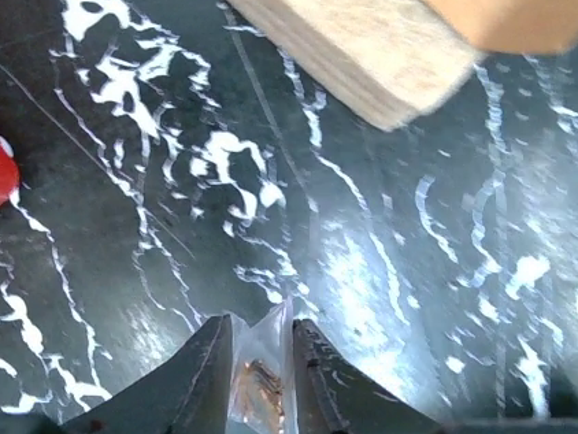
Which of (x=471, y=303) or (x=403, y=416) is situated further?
(x=471, y=303)

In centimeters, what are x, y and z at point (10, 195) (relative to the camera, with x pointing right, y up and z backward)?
(-11.7, 0.9, -21.9)

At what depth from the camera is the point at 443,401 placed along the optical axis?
251mm

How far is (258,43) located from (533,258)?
0.521 feet

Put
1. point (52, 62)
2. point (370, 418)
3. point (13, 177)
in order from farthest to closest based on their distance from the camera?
point (52, 62) → point (13, 177) → point (370, 418)

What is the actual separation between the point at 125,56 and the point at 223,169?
6.5 cm

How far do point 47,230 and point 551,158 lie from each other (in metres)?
0.231

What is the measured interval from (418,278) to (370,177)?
5.2 cm

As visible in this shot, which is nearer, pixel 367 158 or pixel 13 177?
pixel 13 177

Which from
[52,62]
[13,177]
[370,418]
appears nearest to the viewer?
[370,418]

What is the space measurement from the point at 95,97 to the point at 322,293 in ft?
0.439

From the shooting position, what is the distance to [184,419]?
82mm

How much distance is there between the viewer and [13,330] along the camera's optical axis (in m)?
0.237

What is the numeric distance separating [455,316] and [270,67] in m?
0.141

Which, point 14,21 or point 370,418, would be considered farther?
point 14,21

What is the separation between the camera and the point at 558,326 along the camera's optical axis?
25.2cm

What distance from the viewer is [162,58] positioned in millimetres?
237

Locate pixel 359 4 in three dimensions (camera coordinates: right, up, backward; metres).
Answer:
(0.024, 0.073, -0.192)

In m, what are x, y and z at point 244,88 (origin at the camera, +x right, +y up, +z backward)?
(-0.020, 0.056, -0.239)

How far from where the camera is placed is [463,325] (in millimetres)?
250

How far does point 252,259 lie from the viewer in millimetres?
243

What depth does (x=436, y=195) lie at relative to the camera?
246mm

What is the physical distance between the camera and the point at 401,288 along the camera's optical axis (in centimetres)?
24.7
